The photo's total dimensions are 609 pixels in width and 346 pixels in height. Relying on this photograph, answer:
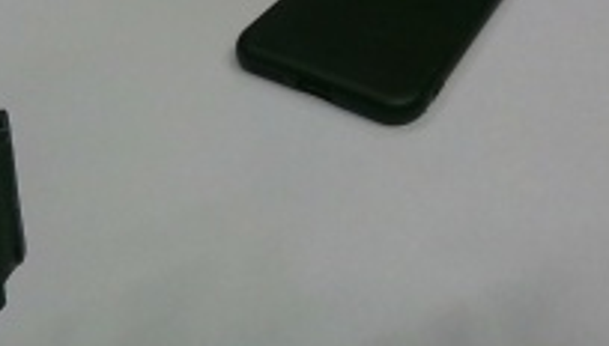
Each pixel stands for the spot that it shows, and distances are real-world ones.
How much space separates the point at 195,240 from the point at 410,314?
0.215ft

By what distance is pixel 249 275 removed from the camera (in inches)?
7.36

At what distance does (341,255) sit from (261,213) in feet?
0.094

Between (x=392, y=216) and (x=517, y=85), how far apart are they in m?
0.080

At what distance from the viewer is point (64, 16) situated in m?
0.274

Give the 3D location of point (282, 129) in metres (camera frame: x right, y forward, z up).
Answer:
(-0.008, 0.226, 0.015)

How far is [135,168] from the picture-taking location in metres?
0.214

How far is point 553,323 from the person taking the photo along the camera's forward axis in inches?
6.99

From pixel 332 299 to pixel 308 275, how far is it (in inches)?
0.40

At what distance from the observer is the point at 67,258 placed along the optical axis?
191 millimetres

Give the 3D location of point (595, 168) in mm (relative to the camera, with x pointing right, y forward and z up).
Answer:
(94, 214, 2)

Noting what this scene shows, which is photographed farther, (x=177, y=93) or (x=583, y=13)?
(x=583, y=13)

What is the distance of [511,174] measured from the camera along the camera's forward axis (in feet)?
0.698

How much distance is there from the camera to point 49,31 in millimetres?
267

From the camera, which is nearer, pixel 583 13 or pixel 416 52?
pixel 416 52

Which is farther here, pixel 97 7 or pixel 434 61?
pixel 97 7

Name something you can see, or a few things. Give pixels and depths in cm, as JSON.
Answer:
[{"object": "black case", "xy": [395, 7], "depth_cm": 25.8}]

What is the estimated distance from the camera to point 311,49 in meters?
0.241
